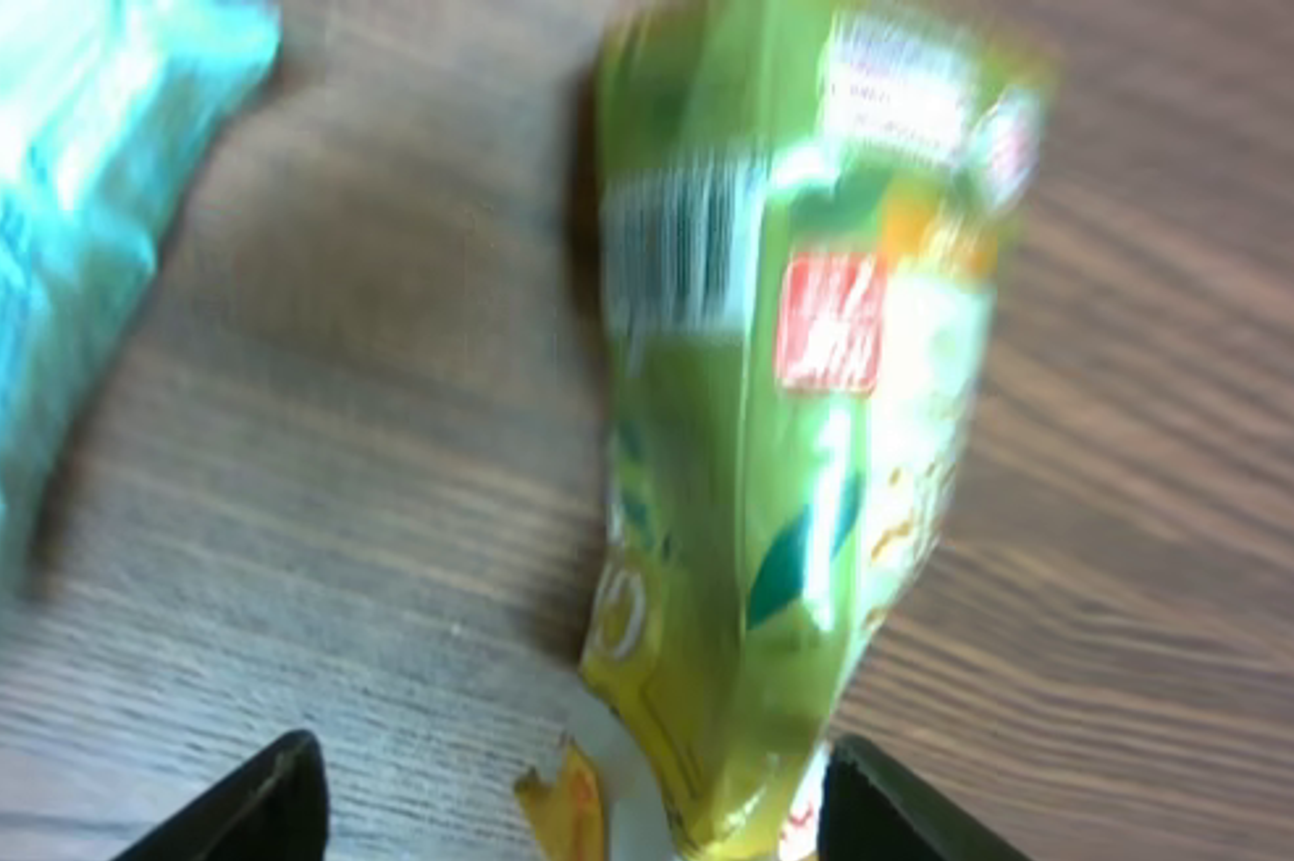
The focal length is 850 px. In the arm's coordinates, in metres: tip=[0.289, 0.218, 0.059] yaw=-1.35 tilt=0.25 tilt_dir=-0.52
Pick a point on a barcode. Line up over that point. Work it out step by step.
Barcode: at (678, 219)
Going straight down, the gripper lands at: (508, 565)
Error right in the image ≈ 0.017 m
Error up in the image ≈ 0.062 m
Image right, in the arm's axes = (cos(yaw), sin(yaw)) = (cos(-1.35), sin(-1.35)) = (0.219, -0.976)
Image up, in the arm's axes = (-sin(yaw), cos(yaw)) = (0.976, 0.219)
Move = error right × image right + error up × image up = 0.017 × (0.219, -0.976) + 0.062 × (0.976, 0.219) = (0.064, -0.003) m
Goal = tip + move = (0.289, 0.218) + (0.064, -0.003) = (0.353, 0.215) m
Distance to move = √(0.064² + (-0.003)²) = 0.064 m
Lined up already (within 0.02 m)? 0.064 ≥ 0.02, so no
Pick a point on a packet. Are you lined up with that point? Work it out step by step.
Packet: at (820, 122)
Going straight down, the gripper lands at: (508, 565)
Error right in the image ≈ 0.031 m
Error up in the image ≈ 0.072 m
Image right, in the arm's axes = (cos(yaw), sin(yaw)) = (cos(-1.35), sin(-1.35)) = (0.219, -0.976)
Image up, in the arm's axes = (-sin(yaw), cos(yaw)) = (0.976, 0.219)
Move = error right × image right + error up × image up = 0.031 × (0.219, -0.976) + 0.072 × (0.976, 0.219) = (0.077, -0.014) m
Goal = tip + move = (0.289, 0.218) + (0.077, -0.014) = (0.366, 0.204) m
Distance to move = √(0.077² + (-0.014)²) = 0.078 m
Lined up (within 0.02 m)? 0.078 ≥ 0.02, so no
